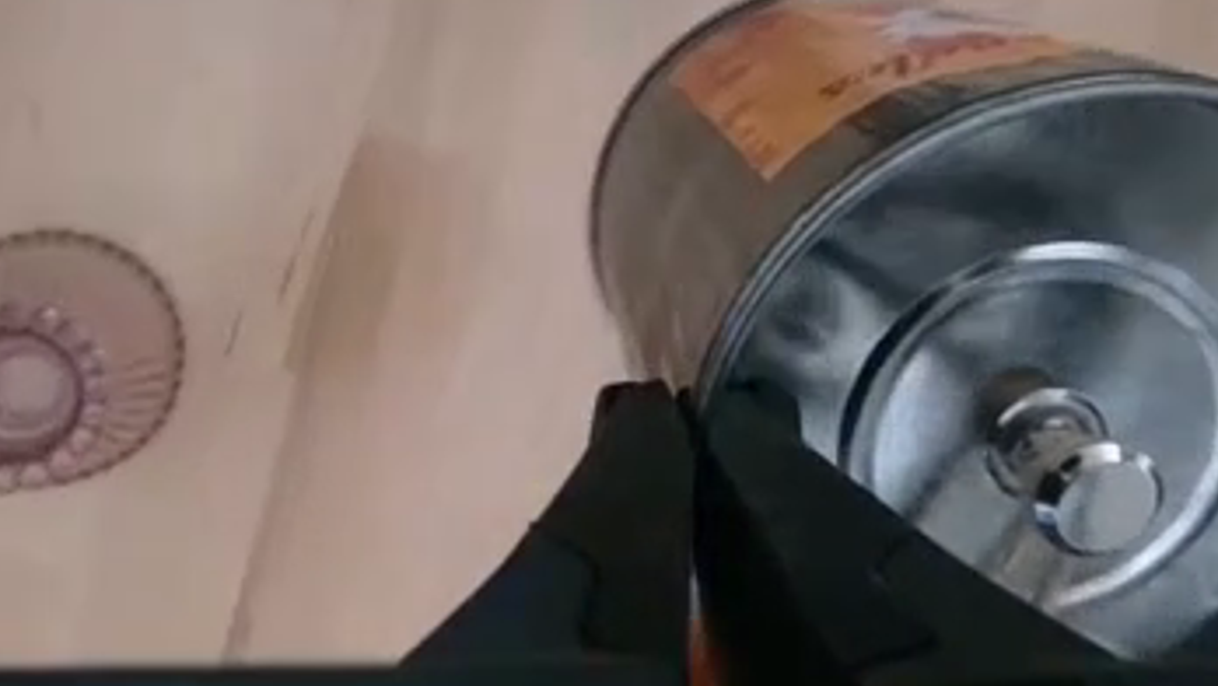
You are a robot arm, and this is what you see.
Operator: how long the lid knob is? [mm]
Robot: Approximately 20 millimetres.
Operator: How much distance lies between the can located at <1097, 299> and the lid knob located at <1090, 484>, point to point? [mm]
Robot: Approximately 18 millimetres.
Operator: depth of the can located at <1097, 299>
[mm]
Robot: Approximately 110 millimetres.
